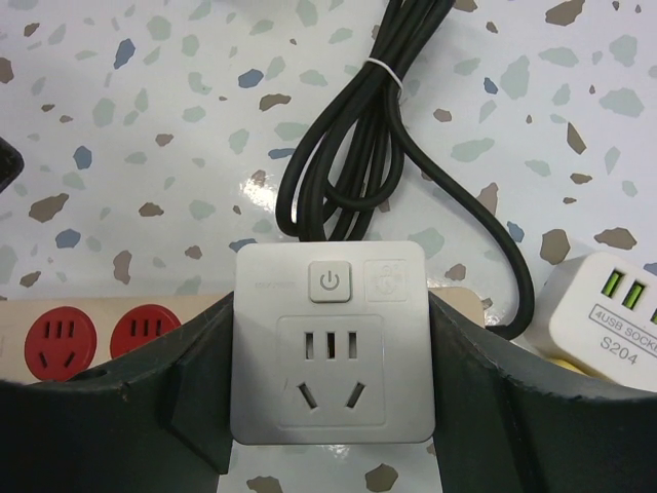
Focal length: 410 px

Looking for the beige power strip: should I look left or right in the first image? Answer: Left.
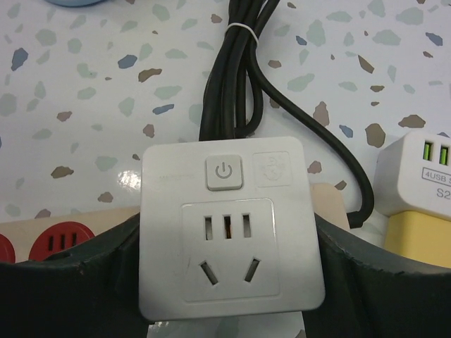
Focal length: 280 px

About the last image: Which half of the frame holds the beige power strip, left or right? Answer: Left.
